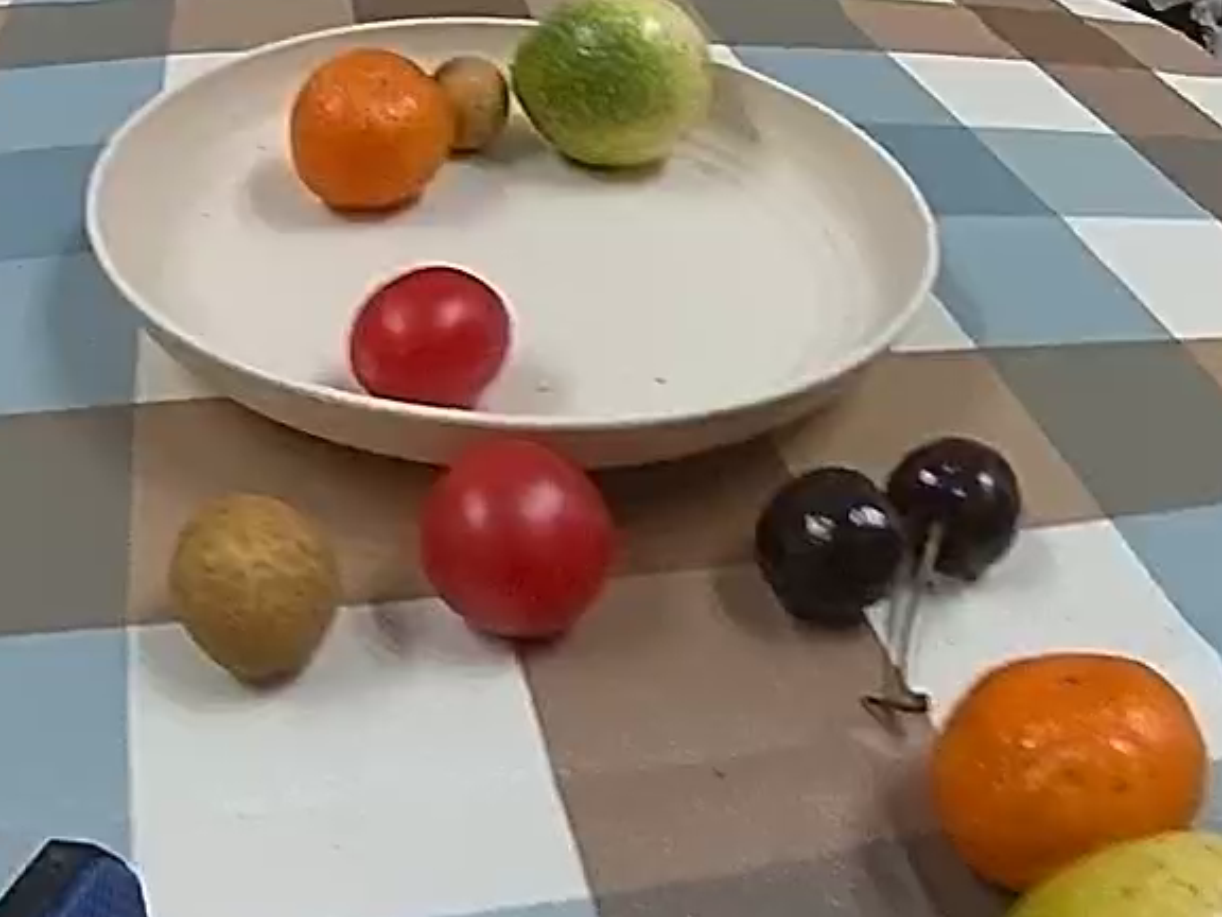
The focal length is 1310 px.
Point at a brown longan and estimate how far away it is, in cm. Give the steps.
Position in the image: (255, 586)
Endpoints: (209, 660), (296, 509)
Span in the image = sqrt((296 - 209)^2 + (660 - 509)^2) = 174 px
Physical span: about 3.3 cm
Distance = focal length * physical span / span in the image = 1310 * 3.3 / 174 = 24.8 cm
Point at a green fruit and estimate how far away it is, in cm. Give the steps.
Position in the image: (612, 81)
Endpoints: (548, 145), (681, 11)
Span in the image = sqrt((681 - 548)^2 + (145 - 11)^2) = 189 px
Physical span: about 6.0 cm
Distance = focal length * physical span / span in the image = 1310 * 6.0 / 189 = 41.6 cm
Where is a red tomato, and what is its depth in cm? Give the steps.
Position in the image: (427, 334)
Endpoints: (352, 327), (512, 344)
Span in the image = sqrt((512 - 352)^2 + (344 - 327)^2) = 161 px
Physical span: about 3.8 cm
Distance = focal length * physical span / span in the image = 1310 * 3.8 / 161 = 30.9 cm
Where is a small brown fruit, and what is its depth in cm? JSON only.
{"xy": [474, 98], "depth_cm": 40.0}
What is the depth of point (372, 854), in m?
0.22
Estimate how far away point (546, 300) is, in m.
0.36
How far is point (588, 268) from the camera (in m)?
0.38
